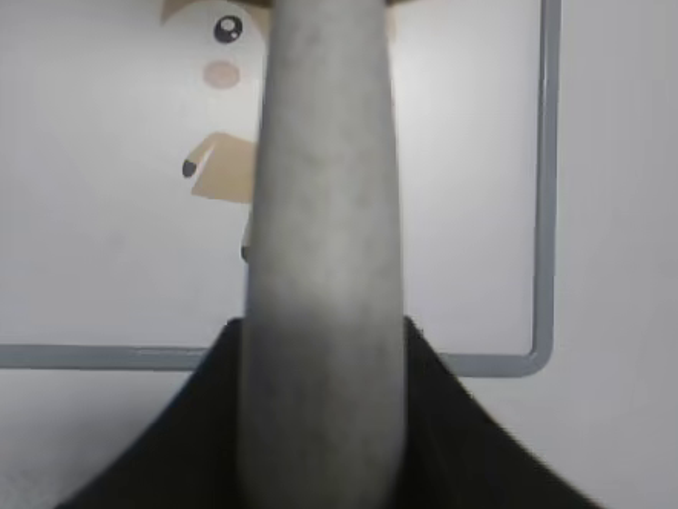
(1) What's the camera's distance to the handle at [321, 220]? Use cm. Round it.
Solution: 9
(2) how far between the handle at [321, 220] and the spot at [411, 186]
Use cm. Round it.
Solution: 20
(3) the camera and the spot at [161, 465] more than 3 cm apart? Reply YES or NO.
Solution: YES
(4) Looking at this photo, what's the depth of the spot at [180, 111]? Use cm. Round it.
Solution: 28
